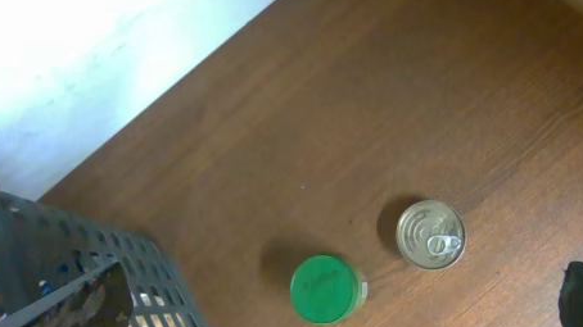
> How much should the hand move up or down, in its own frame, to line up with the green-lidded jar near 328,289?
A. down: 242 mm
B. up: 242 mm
A.
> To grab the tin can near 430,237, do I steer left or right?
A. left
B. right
B.
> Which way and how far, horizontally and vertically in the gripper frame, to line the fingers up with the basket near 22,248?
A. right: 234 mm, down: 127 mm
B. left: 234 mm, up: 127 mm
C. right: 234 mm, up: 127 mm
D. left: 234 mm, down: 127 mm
D.
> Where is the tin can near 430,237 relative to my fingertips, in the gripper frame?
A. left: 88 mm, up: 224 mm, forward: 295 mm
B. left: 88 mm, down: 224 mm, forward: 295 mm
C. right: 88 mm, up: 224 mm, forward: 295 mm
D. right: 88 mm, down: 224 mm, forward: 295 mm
D.
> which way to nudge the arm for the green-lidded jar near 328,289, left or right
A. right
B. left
B.
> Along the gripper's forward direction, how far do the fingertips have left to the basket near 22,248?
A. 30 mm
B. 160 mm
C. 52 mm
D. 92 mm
B.
